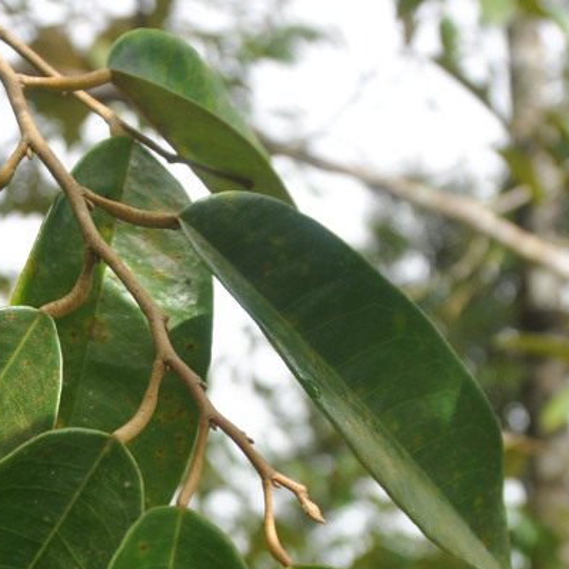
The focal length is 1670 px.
What depth does the camera see the small side branch at x=69, y=80 at?
A: 628 millimetres
B: 445 millimetres

B

What depth does the camera see the leaf cluster at x=35, y=508 at?
A: 189 millimetres
B: 133 millimetres
C: 380 millimetres
D: 268 millimetres

C

What depth does the camera see the surface at x=110, y=348 at?
A: 235 millimetres
B: 124 millimetres
C: 448 millimetres
D: 853 millimetres

C

What depth does the camera see the surface at x=446, y=415 at?
A: 267 millimetres
B: 409 millimetres

B

What depth does the camera see the surface at x=66, y=471 at?
A: 62 millimetres
B: 209 millimetres
C: 384 millimetres
D: 114 millimetres

C

What depth does the camera see the surface at x=129, y=185 at?
A: 224 millimetres
B: 472 millimetres

B

Give the 3D distance separating the surface at x=446, y=415 and the small side branch at x=69, y=80.
A: 134 millimetres
B: 86 millimetres

A

